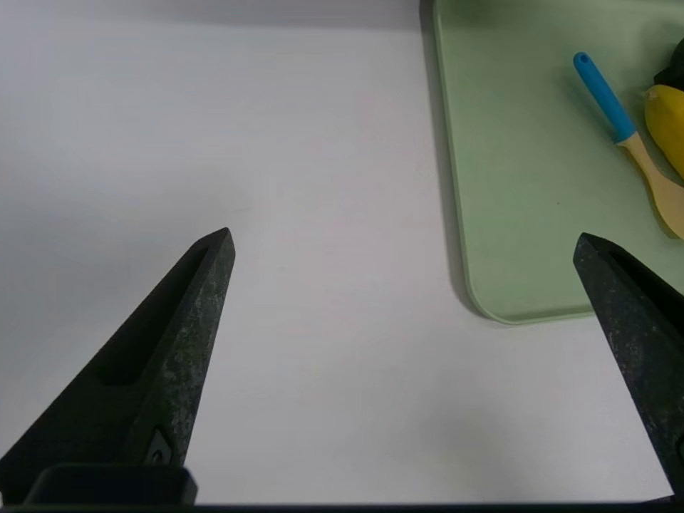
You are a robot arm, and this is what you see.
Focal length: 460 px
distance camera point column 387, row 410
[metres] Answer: That's 0.30 metres.
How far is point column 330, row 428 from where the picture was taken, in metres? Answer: I'd say 0.29 metres.
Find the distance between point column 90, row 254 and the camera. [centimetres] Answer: Looks like 28 centimetres.
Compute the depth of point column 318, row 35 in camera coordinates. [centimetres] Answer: Its depth is about 33 centimetres.
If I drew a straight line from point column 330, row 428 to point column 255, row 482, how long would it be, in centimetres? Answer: I get 5 centimetres.
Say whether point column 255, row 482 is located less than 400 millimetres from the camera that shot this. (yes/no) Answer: Yes.
